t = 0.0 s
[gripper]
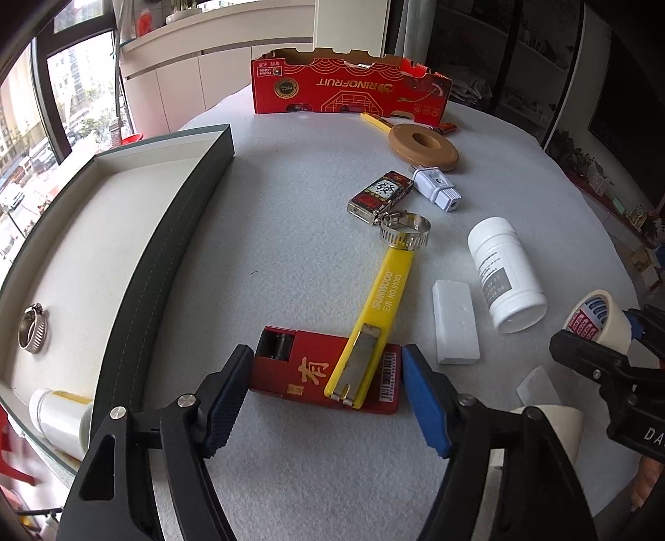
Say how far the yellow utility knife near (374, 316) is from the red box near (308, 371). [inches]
around 1.6 inches
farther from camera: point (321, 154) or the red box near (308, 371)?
point (321, 154)
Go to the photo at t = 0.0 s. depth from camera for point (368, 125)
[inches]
around 11.5 inches
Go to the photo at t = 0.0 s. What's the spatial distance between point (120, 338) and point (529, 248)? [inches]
around 12.1 inches
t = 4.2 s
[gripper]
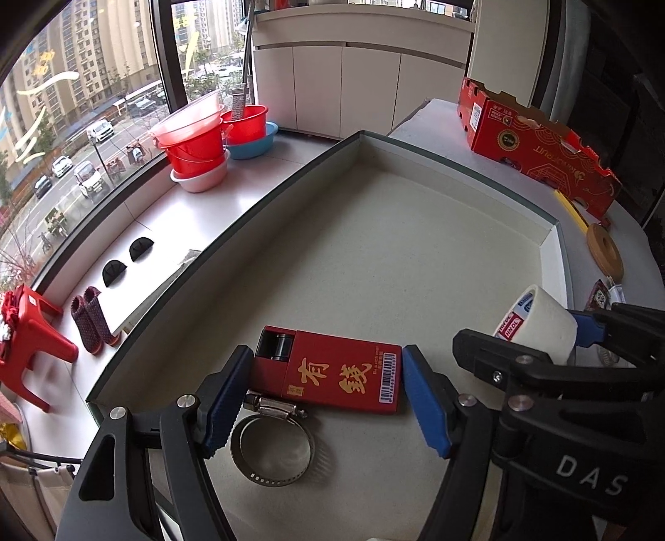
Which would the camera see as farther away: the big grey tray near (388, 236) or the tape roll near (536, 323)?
the big grey tray
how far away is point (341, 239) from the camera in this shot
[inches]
around 6.7 inches
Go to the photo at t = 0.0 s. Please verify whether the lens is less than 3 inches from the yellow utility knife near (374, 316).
no
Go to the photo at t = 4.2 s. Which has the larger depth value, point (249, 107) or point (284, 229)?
point (249, 107)
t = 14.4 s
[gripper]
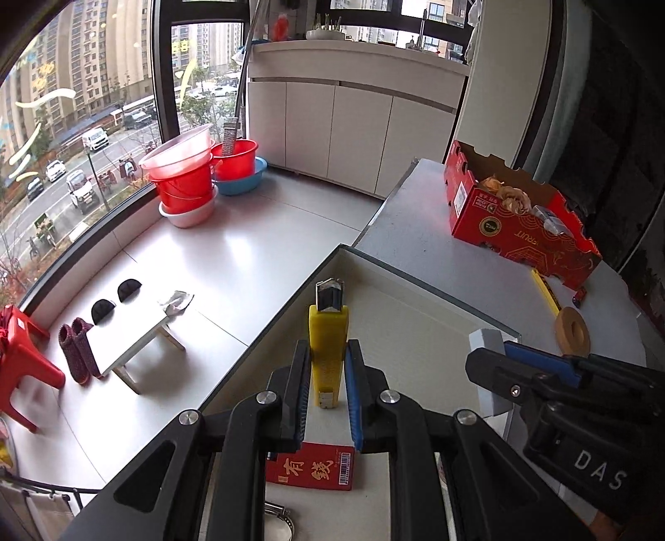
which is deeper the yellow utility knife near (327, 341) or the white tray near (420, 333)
the white tray
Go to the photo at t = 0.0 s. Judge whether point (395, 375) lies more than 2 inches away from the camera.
yes
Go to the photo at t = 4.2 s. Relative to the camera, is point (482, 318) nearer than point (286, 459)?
no
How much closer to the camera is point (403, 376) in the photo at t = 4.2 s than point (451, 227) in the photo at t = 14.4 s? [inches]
9.2 inches
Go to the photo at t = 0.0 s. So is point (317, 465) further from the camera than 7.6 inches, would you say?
no
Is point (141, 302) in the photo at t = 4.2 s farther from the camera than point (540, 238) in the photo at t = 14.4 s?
yes
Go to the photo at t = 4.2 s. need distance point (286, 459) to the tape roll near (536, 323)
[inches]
around 4.9 inches
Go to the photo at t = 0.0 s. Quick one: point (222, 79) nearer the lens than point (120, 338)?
no
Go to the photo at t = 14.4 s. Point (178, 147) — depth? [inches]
around 32.3 inches
